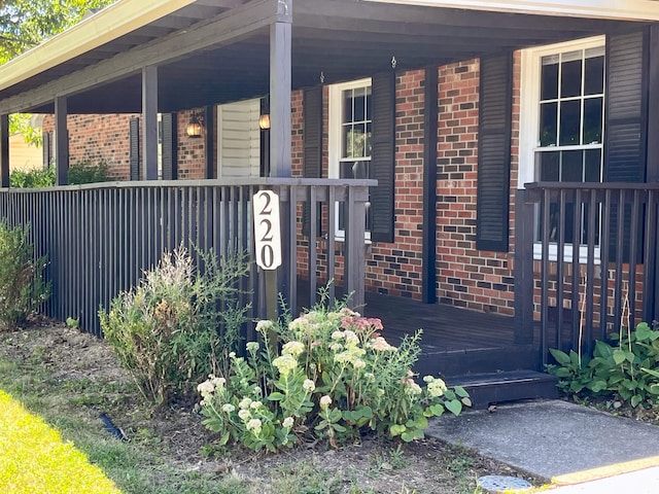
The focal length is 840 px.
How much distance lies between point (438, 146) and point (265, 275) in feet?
11.4

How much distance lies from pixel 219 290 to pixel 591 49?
3.61 metres

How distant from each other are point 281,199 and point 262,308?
0.67m

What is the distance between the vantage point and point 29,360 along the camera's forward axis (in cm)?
698

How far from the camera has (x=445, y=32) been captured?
598 centimetres

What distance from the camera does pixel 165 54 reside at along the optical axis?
6.59m

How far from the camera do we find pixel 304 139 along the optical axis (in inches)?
382

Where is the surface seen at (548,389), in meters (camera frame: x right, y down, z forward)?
(1.47, 0.96, 5.64)

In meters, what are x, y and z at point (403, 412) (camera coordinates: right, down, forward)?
(0.40, 0.90, 4.56)

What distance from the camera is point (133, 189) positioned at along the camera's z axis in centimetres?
697

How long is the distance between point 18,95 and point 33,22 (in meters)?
10.4

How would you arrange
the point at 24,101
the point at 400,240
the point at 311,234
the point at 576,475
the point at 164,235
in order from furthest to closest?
the point at 24,101 > the point at 400,240 > the point at 164,235 > the point at 311,234 > the point at 576,475

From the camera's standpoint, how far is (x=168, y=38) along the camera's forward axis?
21.2ft

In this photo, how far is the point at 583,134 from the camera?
22.1 feet

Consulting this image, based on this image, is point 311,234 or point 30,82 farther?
point 30,82

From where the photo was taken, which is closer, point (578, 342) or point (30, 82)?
point (578, 342)

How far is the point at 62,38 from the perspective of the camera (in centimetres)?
727

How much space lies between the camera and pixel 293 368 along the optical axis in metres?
4.43

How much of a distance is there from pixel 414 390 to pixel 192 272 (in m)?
2.09

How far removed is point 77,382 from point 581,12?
4.44 m

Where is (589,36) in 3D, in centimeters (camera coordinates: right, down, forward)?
(202, -163, 650)

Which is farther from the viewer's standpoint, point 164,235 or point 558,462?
point 164,235

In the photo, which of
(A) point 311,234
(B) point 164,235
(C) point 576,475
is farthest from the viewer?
(B) point 164,235
